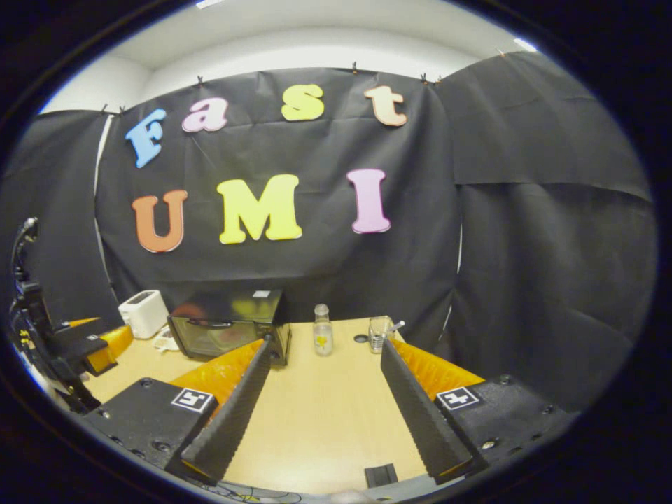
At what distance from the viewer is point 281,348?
554 mm

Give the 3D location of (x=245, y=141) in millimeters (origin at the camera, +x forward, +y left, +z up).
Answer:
(815, 387, 556)

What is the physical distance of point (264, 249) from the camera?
907 millimetres

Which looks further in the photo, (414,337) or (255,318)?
(414,337)

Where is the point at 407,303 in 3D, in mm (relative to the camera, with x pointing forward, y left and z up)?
(1005, -345, -274)

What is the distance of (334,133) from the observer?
86.0 cm

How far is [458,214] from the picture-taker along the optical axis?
950mm

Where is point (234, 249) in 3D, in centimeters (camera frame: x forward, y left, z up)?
(89.2, 43.5, 1.4)

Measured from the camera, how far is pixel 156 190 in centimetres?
68.9

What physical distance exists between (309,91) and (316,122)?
0.769ft

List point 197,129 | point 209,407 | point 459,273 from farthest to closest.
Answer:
point 459,273 > point 197,129 > point 209,407

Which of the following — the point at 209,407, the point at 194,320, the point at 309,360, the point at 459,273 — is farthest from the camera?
the point at 459,273

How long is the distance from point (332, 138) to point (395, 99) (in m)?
0.449

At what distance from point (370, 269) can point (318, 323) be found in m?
0.417

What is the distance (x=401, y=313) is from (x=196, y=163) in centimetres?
122.9

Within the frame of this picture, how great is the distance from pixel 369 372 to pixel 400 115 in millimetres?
1200

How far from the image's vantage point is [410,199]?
936 mm

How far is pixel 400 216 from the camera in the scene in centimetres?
93.9

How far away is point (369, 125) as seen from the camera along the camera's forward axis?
2.820ft

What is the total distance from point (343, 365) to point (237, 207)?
793 mm

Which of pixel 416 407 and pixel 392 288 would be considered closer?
pixel 416 407

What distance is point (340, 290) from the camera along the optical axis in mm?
963

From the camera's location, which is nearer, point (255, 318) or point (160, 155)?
point (255, 318)
